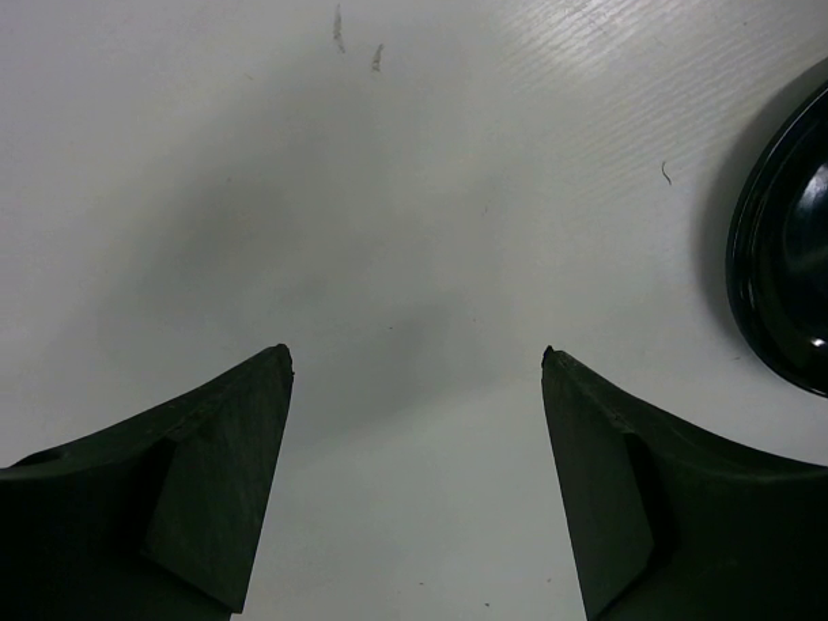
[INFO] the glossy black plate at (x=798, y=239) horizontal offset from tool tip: 6 inches to the right
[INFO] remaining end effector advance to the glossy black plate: 3 inches
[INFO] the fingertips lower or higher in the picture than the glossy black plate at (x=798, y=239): lower
